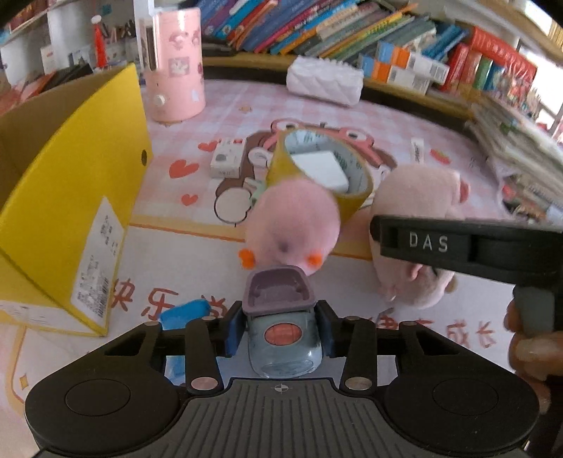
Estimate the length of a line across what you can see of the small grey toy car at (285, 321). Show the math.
Physical size ≈ 3.1 cm
Edge pixels: (248, 327), (314, 317)
Apparent size = √((314 - 248)² + (327 - 317)²) = 67 px
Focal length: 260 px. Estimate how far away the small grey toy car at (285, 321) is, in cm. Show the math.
Depth = focal length × physical size / apparent size = 260 × 3.1 / 67 = 12.0 cm
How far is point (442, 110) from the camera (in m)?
0.411
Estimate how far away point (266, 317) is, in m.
0.115
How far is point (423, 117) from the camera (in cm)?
42.5
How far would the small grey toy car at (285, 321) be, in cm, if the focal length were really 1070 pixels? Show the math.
Depth = focal length × physical size / apparent size = 1070 × 3.1 / 67 = 49.5 cm
